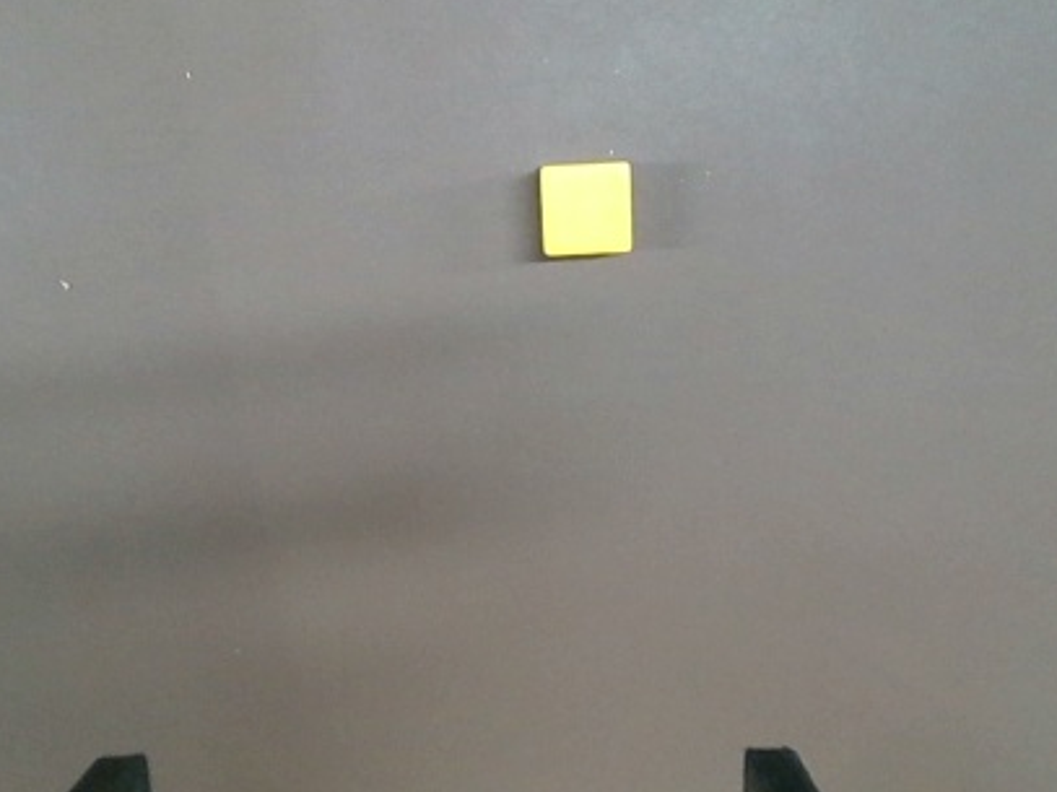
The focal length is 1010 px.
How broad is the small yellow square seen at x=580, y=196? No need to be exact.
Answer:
5 centimetres.
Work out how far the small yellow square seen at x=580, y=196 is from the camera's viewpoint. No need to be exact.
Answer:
59 centimetres.
